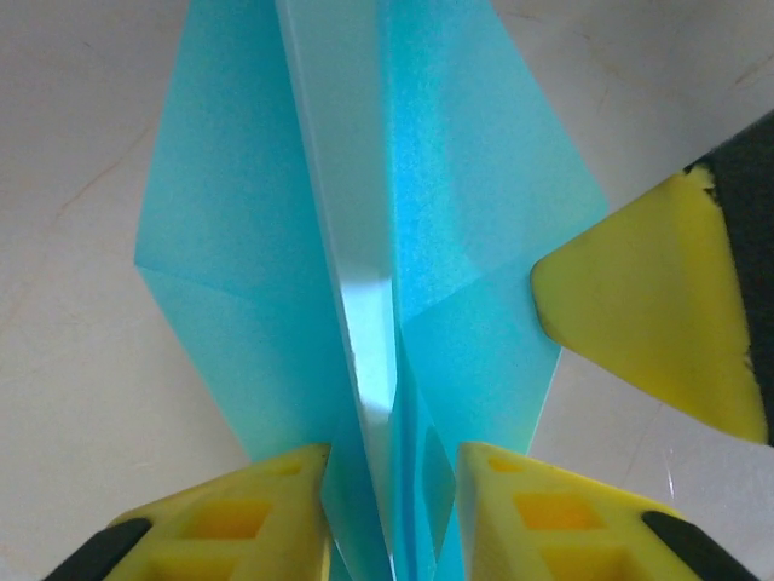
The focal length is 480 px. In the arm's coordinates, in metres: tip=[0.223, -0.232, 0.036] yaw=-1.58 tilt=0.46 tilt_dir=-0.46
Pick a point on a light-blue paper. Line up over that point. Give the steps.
Light-blue paper: pixel (367, 170)
Going straight down, the gripper lands at: (385, 448)
Gap right in the picture ~ -0.002 m
Gap up in the picture ~ 0.062 m
Picture right, in the arm's axes = (cos(yaw), sin(yaw)) = (cos(-1.58), sin(-1.58)) = (-0.009, -1.000)
Picture up, in the arm's axes = (-sin(yaw), cos(yaw)) = (1.000, -0.009)
Move = gap right * picture right + gap up * picture up = -0.002 * (-0.009, -1.000) + 0.062 * (1.000, -0.009) = (0.062, 0.001) m
Goal = tip + move = (0.223, -0.232) + (0.062, 0.001) = (0.285, -0.231) m
Length of the move = sqrt(0.062**2 + 0.001**2) = 0.062 m
Already lined up (within 0.02 m)? 0.062 >= 0.02, so no
